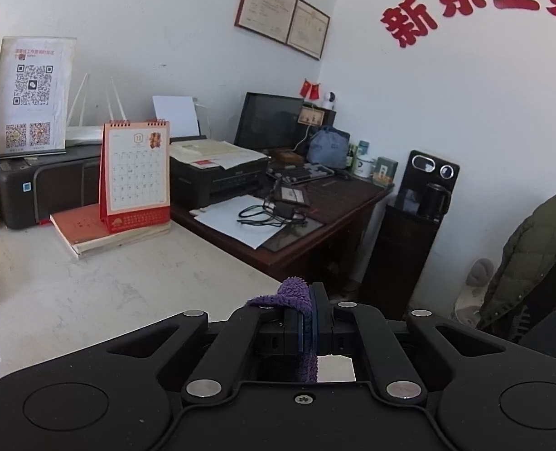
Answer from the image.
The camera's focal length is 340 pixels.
Check whether the camera can see a white wall. (Y/N)
Answer: Y.
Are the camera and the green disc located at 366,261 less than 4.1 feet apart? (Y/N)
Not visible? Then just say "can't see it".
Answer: can't see it
depth from camera for the spot at pixel 417,203
In feet, please. Answer in a sentence.
Answer: The distance between the lens and the spot at pixel 417,203 is 5.8 feet.
